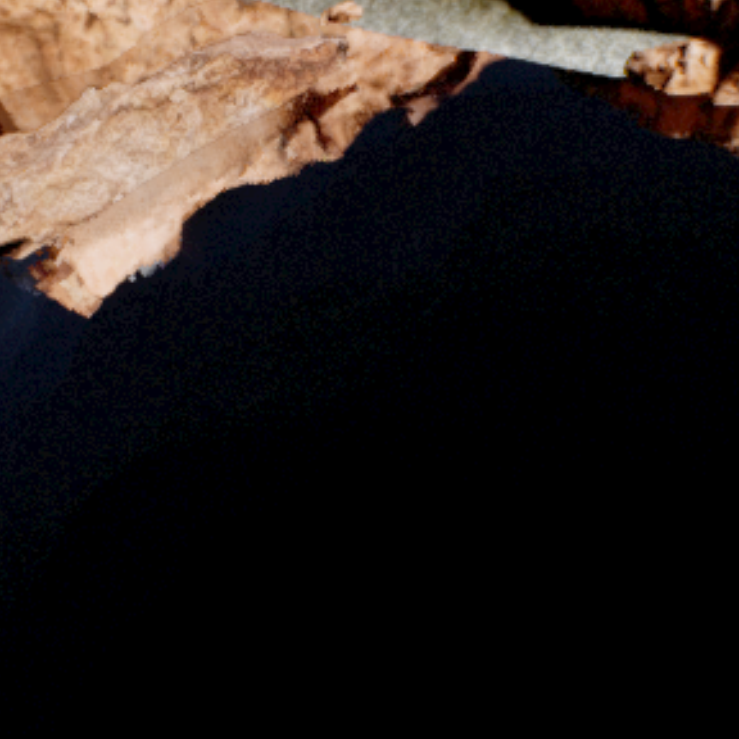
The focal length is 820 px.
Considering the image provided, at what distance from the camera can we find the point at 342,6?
90.6ft

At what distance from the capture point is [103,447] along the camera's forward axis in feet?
50.9

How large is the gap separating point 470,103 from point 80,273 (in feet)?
36.3

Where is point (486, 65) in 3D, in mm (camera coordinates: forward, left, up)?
(22442, -3153, 8500)

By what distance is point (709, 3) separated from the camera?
763 inches

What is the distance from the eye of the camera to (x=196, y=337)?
1723cm

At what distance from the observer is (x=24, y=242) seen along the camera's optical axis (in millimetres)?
21643

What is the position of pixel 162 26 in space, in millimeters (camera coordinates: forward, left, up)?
(32473, 8815, 14655)

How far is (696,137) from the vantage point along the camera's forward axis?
703 inches

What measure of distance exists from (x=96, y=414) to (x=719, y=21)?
16553 millimetres

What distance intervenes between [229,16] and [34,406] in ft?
68.1

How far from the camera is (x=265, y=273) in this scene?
1825 centimetres

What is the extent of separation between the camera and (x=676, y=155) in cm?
1762

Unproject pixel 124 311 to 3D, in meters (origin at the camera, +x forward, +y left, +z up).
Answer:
(18.51, 5.75, 1.38)

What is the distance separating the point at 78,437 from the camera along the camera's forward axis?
626 inches
